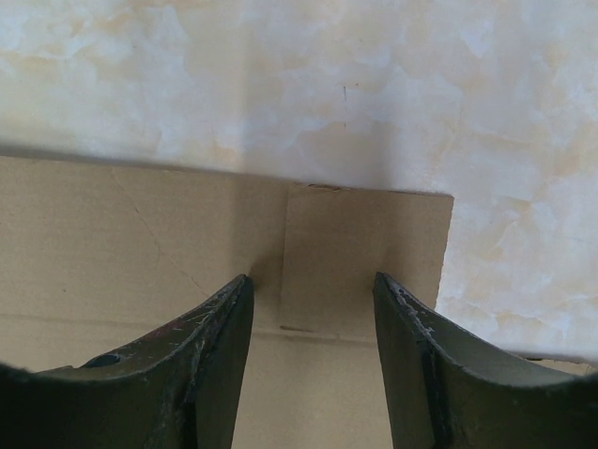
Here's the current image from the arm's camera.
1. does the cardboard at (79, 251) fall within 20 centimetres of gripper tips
yep
